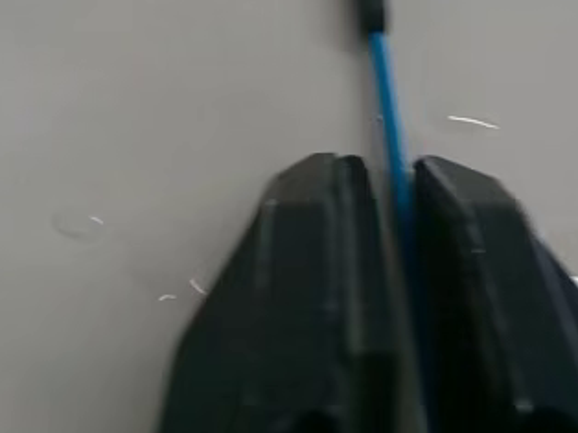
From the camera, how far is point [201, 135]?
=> 0.107 m.
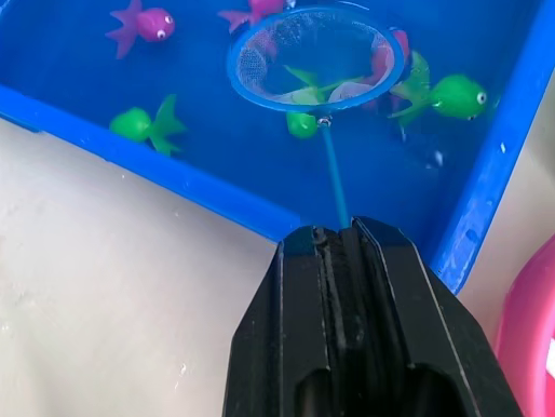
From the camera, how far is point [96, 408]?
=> 0.218 m.
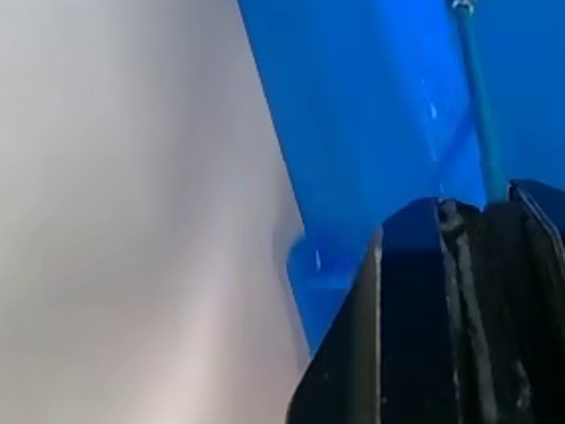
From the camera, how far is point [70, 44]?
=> 0.182 m.
